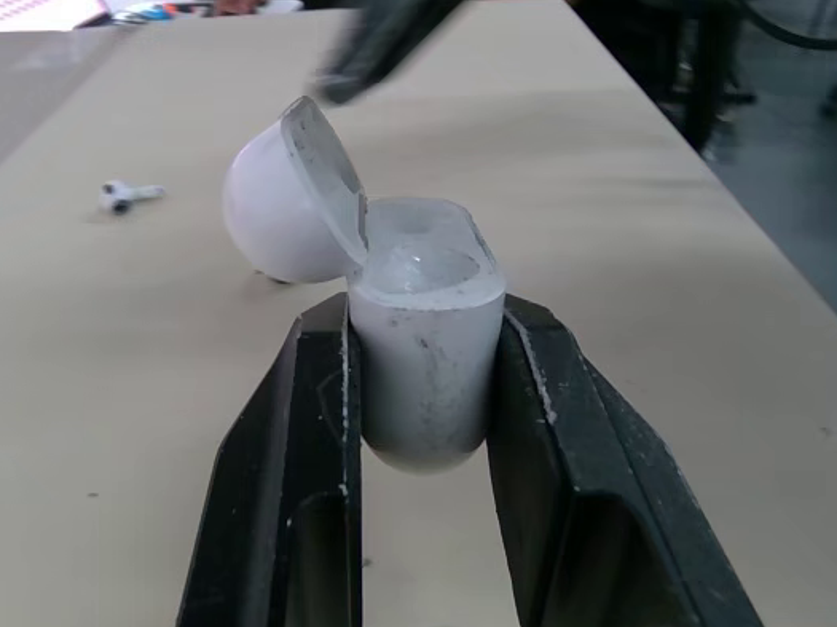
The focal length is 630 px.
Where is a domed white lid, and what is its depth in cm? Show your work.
Pixel: (340, 195)
Opposite edges: (298, 100), (362, 265)
Apparent span = √((362 - 298)² + (265 - 100)²) = 177 px
Physical span ≈ 2.3 cm
Depth = focal length · physical span / apparent span = 630 · 2.3 / 177 = 8.2 cm
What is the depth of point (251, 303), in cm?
24.2
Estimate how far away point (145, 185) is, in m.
0.314
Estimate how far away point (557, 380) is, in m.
0.071
